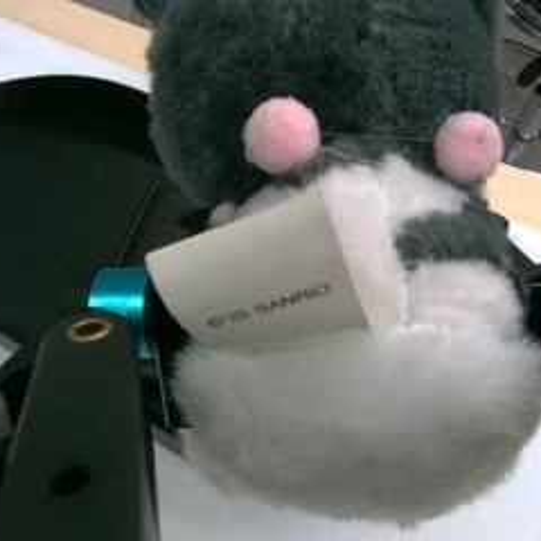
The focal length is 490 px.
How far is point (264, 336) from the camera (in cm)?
7.9
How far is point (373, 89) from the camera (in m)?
0.085
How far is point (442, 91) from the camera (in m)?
0.086
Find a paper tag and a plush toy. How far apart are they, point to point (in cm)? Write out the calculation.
Paper tag: pixel (253, 280), depth ≈ 7.5 cm
Plush toy: pixel (323, 95), depth ≈ 8.5 cm
Gap in the image plane ≈ 3.4 cm
Depth gap = 8.5 − 7.5 = 1.0 cm
Distance = √(gap in the image plane² + depth gap²) = √(3.4² + 1.0²) = 3.5 cm
